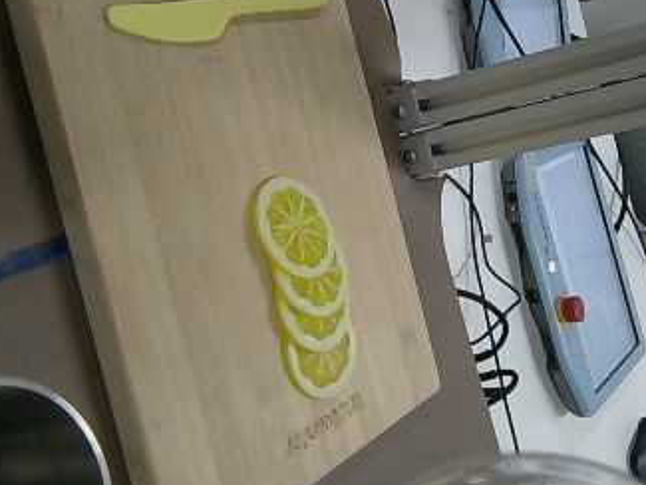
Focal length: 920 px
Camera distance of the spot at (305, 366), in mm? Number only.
510
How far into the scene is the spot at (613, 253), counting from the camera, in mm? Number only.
1120
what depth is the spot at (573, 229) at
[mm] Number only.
1045
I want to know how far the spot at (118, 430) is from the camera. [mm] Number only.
437
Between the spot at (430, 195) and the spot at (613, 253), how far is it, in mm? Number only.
547
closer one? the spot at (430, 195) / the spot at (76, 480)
spot at (76, 480)
